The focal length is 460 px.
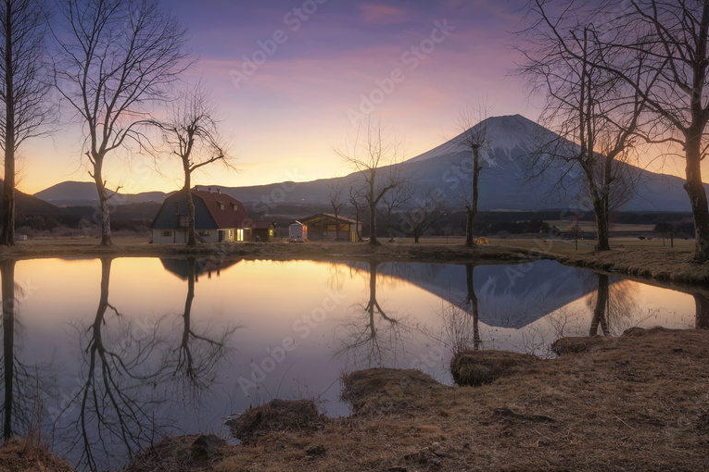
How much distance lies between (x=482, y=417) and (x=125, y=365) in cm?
575

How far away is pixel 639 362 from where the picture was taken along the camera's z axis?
693 cm

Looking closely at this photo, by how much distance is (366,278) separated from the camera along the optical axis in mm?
19989

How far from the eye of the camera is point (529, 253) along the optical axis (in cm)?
3221

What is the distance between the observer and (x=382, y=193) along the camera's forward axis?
34.1 m

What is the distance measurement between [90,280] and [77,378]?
35.4 feet

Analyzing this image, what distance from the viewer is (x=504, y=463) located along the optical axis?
383 centimetres

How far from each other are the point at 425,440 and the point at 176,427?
2.93 metres

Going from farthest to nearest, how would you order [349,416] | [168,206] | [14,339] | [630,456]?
[168,206] > [14,339] > [349,416] > [630,456]

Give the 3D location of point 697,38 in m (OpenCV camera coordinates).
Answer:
(9.26, -5.36, 12.62)

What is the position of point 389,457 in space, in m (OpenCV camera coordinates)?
(0.30, 1.90, 4.02)

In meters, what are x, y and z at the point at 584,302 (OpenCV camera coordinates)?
(7.06, 2.03, 14.54)

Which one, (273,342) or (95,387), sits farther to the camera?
(273,342)

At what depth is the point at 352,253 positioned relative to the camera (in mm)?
32395

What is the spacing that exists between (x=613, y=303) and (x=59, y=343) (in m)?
14.5

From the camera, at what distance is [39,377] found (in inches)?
269

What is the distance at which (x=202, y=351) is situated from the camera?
842 centimetres

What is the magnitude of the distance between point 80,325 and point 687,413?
10.7m

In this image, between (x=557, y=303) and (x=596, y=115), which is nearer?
(x=596, y=115)

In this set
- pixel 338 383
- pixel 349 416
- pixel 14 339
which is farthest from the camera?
pixel 14 339

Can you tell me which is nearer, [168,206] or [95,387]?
[95,387]

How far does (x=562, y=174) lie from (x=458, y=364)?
7.88m

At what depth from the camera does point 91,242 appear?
35.5m
